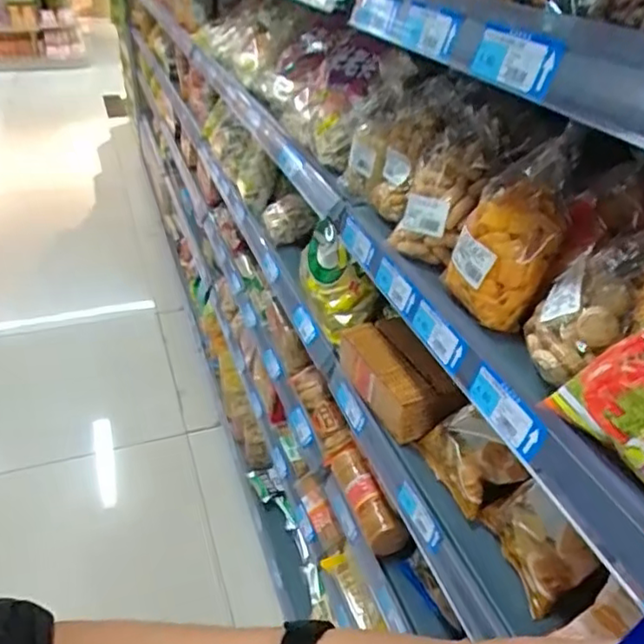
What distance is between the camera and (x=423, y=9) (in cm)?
58.9

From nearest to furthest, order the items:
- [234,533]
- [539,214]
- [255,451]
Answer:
[539,214] < [255,451] < [234,533]

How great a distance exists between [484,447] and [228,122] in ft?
3.86

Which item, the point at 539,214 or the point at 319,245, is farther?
the point at 319,245

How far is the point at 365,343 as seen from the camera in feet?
3.05

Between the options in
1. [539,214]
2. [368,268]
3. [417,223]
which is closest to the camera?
[539,214]

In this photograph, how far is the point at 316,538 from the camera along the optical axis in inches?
52.78

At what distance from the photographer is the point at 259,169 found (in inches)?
56.79

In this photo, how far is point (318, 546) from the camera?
1331 mm

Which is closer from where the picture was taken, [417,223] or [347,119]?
[417,223]

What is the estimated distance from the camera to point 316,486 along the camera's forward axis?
137.4 cm

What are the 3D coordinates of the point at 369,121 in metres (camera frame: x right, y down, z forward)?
(0.063, -0.267, 0.821)

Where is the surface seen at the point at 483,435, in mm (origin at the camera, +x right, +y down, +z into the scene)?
(205, 144, 784)

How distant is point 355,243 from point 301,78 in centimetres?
47.6

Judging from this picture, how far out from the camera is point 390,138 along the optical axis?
0.77 m

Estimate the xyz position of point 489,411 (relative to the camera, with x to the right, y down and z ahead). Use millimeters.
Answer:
(158, 85, 581)

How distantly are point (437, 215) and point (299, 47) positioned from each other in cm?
66.5

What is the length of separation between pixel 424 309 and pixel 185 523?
1.74m

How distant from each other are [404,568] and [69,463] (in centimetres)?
149.5

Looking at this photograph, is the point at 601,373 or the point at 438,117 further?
the point at 438,117

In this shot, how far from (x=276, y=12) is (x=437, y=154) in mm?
775

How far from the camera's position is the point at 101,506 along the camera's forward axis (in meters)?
2.13

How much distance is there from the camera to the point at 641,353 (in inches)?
16.85
